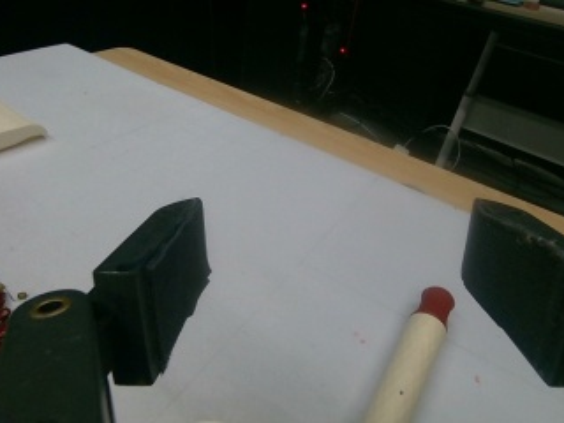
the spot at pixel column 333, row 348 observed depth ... 23.2 cm.
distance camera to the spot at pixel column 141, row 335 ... 6.9 cm.
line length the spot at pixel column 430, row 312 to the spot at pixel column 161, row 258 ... 20.6 cm.
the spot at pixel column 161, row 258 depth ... 7.4 cm.
